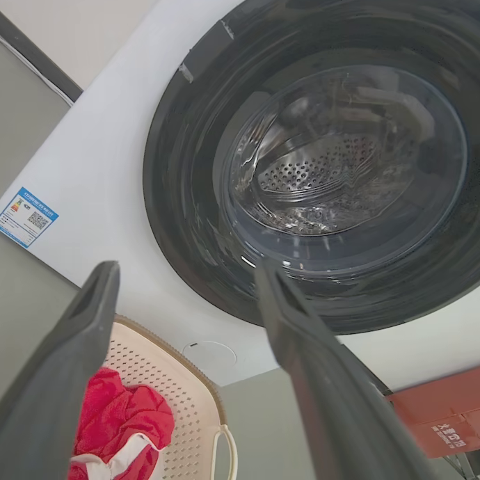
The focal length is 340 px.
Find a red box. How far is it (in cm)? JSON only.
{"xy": [465, 414], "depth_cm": 98.4}
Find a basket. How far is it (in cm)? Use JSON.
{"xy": [165, 382], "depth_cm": 56.5}
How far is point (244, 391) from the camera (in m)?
0.83
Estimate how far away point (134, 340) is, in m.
0.52
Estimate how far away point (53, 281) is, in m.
0.60
